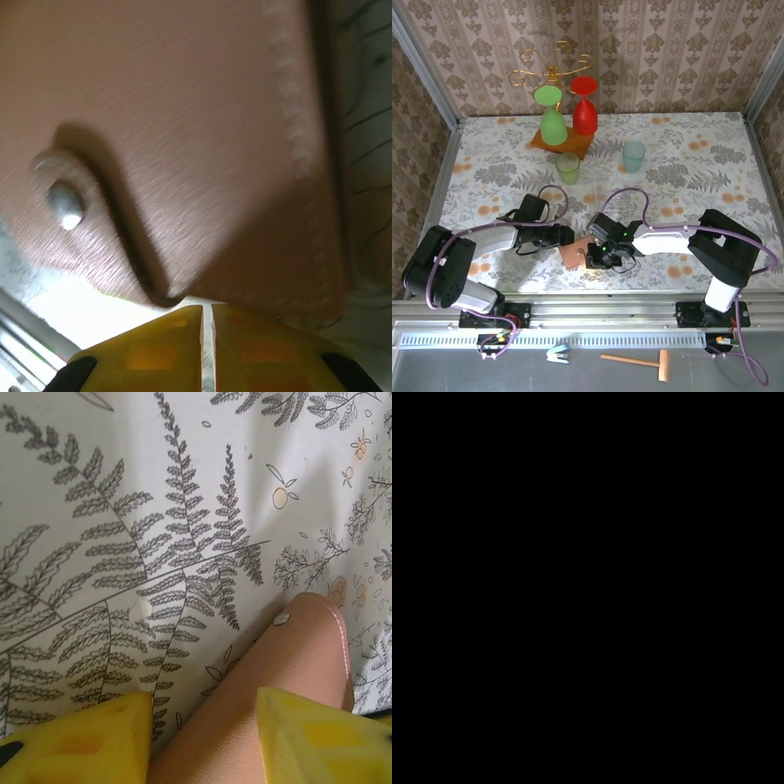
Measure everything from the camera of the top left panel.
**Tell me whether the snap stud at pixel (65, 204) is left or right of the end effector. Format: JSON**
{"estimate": "left"}

